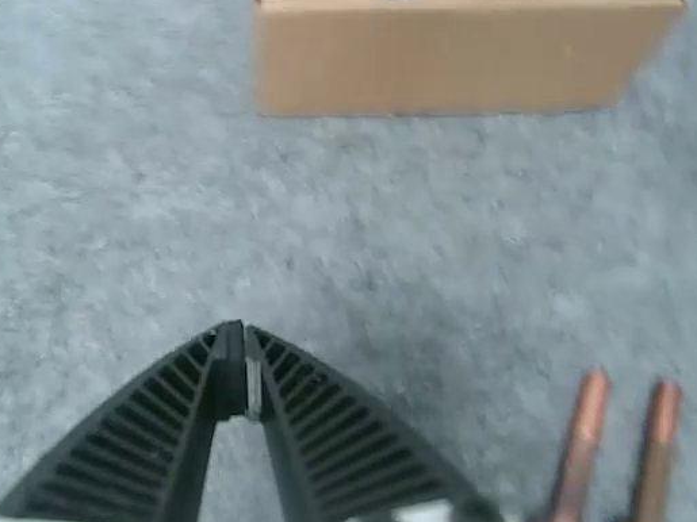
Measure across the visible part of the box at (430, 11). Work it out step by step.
Real size: about 18.7 cm
Opposite edges: (253, 11), (682, 11)
Size in pixels = 682 - 253 = 429 px
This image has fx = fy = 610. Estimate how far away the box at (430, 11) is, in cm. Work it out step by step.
Depth = focal length * real size / size in pixels = 610 * 18.7 / 429 = 26.6 cm
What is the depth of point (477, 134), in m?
0.311
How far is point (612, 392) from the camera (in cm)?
24.1
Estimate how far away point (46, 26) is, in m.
0.348
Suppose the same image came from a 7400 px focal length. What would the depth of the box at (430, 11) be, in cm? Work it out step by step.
Depth = focal length * real size / size in pixels = 7400 * 18.7 / 429 = 322.6 cm
